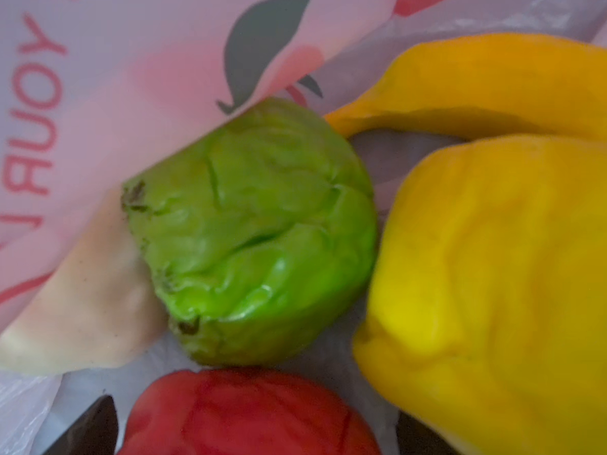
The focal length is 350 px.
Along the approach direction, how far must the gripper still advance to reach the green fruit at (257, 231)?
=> 1.3 cm
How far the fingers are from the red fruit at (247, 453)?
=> 1.9 cm
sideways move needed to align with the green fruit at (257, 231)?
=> 0.2 cm to the right
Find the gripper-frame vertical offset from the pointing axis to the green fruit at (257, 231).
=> 4.7 cm up
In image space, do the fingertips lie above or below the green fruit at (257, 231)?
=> below
